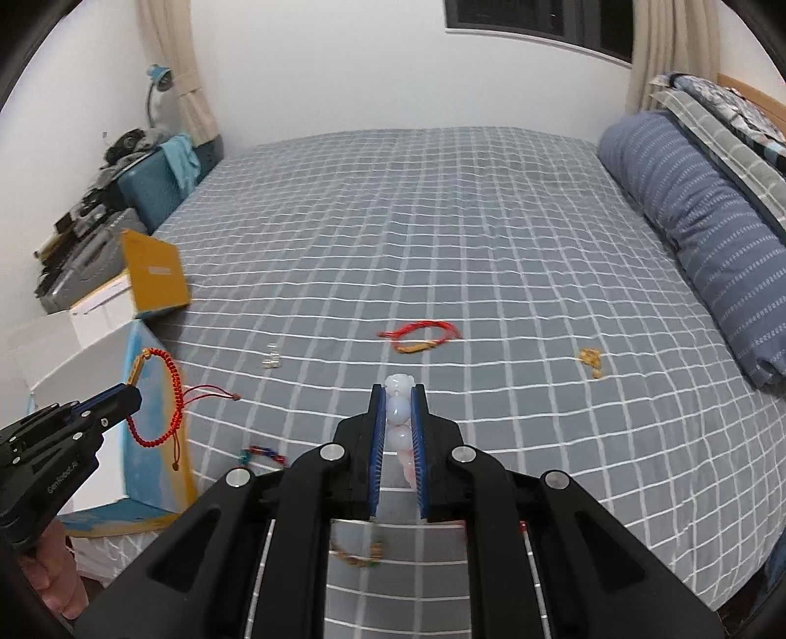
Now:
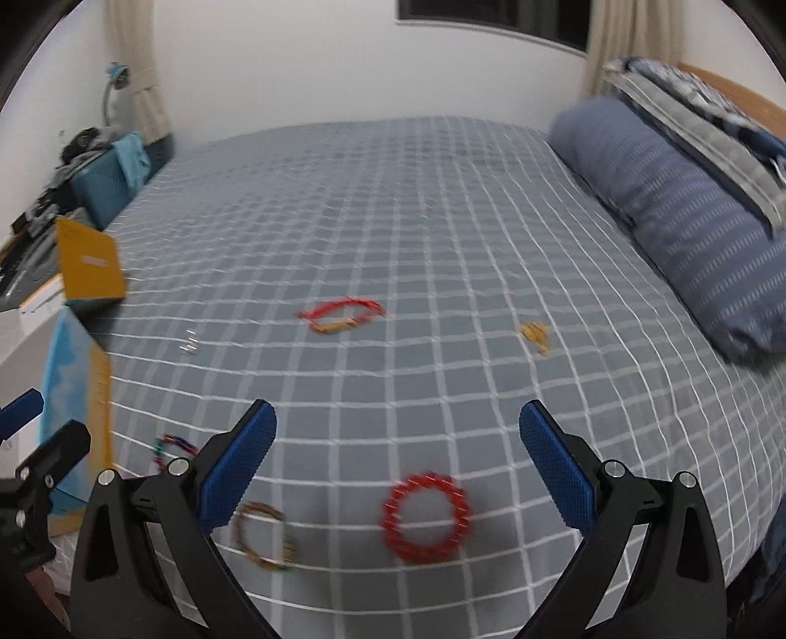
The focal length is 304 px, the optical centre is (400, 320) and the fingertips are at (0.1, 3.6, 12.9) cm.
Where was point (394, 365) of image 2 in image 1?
[471, 385]
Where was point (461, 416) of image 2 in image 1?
[529, 431]
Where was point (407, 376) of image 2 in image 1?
[483, 394]
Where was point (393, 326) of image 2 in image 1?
[469, 348]
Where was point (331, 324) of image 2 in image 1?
[414, 345]
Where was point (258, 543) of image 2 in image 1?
[349, 543]
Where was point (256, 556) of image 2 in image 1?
[346, 555]
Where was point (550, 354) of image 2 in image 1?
[602, 378]
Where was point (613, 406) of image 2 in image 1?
[652, 428]
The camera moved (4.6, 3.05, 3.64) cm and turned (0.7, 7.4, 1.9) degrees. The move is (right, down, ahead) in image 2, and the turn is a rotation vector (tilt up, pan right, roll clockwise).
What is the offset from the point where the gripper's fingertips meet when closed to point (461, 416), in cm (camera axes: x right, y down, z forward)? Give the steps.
Same point in image 1: (529, 431)
Lens distortion: too large to triangulate
Depth ≈ 25.9 cm
Right of the camera ≈ 5.4 cm
Down from the camera ≈ 8.5 cm
Offset = (right, down, depth) − fingertips = (5.4, 8.5, 25.9) − (0.1, 3.6, 12.9) = (5.3, 4.9, 13.0) cm
Between the fingers? no
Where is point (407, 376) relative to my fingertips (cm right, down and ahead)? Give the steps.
Same point in image 1: (483, 394)
Lens distortion: too large to triangulate
Depth ≈ 29.0 cm
Right of the camera = (x − centre x) × depth / focal length = (407 − 400) × 29.0 / 304 = 0.7 cm
Down from the camera = (y − centre y) × depth / focal length = (376 − 320) × 29.0 / 304 = 5.3 cm
Offset = (right, down, depth) − fingertips = (0.7, 5.3, 29.0) − (0.1, 3.6, 12.9) = (0.6, 1.7, 16.1) cm
Between the fingers? no
